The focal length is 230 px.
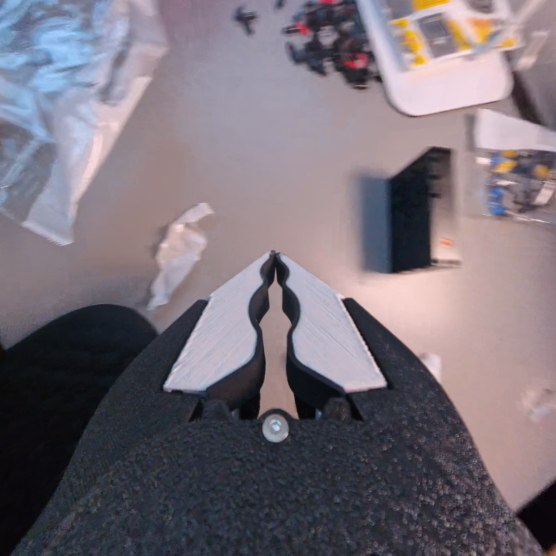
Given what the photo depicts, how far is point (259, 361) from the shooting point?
72 millimetres

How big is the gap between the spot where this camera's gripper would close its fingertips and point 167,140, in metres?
0.167

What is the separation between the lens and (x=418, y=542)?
0.124ft

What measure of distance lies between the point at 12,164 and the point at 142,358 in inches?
9.75

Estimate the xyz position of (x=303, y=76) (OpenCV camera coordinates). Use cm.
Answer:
(2.7, -21.4, 24.7)

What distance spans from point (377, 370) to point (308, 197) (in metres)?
0.199

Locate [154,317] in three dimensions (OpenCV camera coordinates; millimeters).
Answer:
(-106, 34, 201)

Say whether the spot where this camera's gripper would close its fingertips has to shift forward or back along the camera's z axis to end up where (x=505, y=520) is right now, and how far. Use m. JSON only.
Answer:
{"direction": "back", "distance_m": 0.110}

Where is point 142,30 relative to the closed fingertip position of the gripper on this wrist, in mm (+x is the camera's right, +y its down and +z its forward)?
(-90, -149, 2)

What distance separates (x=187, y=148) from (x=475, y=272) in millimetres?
328

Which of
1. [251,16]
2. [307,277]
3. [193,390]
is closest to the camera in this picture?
[193,390]

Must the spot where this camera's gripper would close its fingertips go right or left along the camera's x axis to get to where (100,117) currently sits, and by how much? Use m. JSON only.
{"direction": "left", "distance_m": 0.116}

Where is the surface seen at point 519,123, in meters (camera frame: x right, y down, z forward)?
(0.272, -0.174, 0.264)

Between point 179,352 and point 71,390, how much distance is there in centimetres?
16.3

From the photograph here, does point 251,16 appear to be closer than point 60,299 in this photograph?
No

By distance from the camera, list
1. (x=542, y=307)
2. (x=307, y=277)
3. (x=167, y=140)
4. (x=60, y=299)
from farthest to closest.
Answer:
1. (x=542, y=307)
2. (x=167, y=140)
3. (x=60, y=299)
4. (x=307, y=277)

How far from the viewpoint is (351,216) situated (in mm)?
241

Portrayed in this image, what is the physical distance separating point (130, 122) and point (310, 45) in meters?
0.200

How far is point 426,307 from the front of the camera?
0.245m

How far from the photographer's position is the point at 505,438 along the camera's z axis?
0.803 ft

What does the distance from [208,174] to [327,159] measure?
122 millimetres

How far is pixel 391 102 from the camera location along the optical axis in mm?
262

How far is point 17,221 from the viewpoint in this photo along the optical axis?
19.1cm

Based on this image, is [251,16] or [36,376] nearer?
[36,376]

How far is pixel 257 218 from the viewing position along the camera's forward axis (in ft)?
0.738

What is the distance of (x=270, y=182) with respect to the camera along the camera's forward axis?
0.230m

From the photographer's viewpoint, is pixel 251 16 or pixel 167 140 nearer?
pixel 167 140
